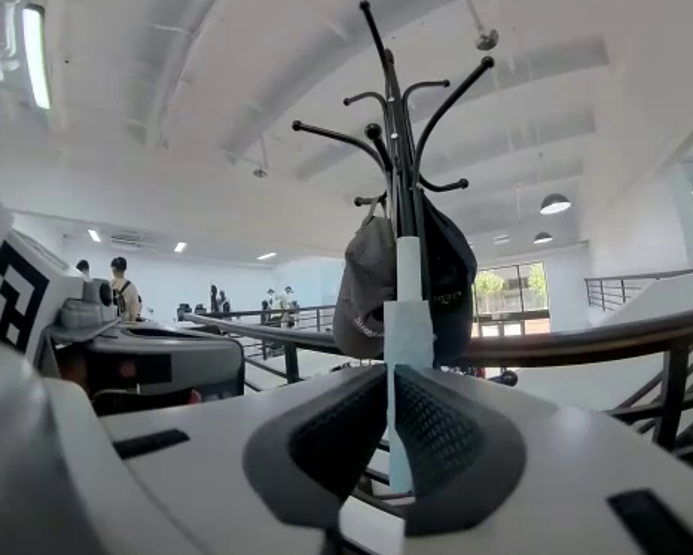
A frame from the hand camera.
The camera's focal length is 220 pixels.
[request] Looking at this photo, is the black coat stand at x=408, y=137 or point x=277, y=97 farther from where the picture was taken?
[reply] My answer is point x=277, y=97.
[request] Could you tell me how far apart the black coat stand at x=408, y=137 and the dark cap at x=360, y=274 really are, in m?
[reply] approx 0.267 m
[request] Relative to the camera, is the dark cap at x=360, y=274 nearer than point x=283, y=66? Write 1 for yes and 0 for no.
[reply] 1
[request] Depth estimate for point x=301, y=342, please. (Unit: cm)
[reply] Around 107.0 cm.
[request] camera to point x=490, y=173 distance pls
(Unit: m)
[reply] Approximately 3.723 m.
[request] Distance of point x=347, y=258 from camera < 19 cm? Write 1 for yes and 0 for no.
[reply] 0
